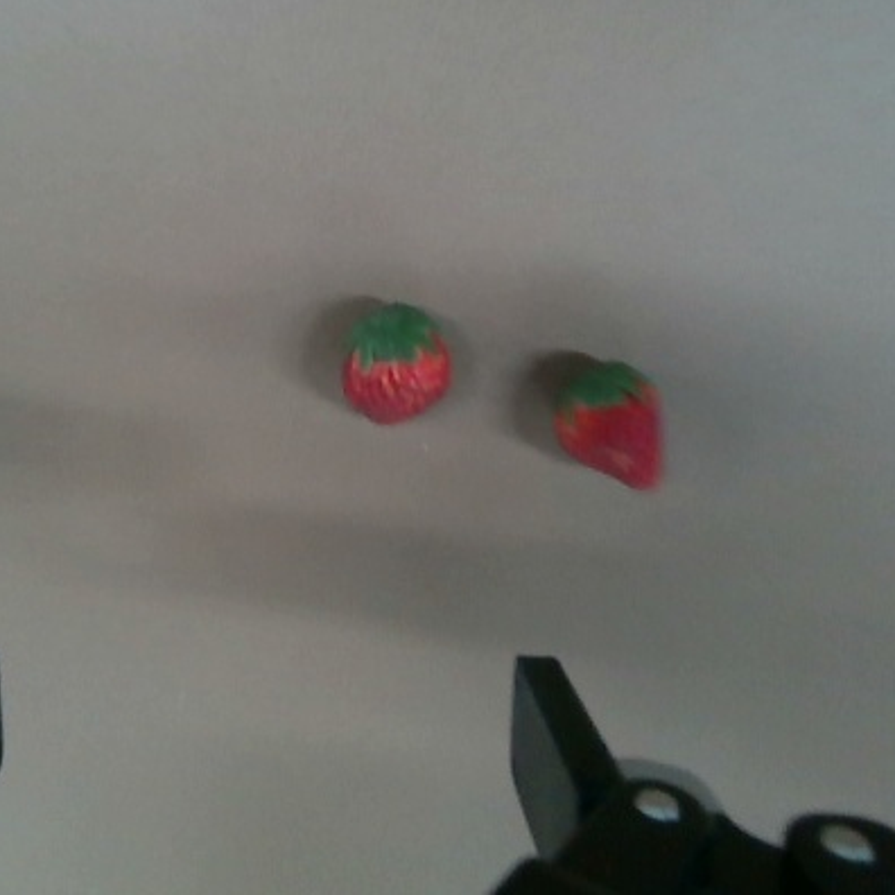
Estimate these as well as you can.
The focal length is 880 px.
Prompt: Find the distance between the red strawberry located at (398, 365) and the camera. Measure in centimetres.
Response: Looks like 23.7 cm.

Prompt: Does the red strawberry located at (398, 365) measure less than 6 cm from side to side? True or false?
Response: True

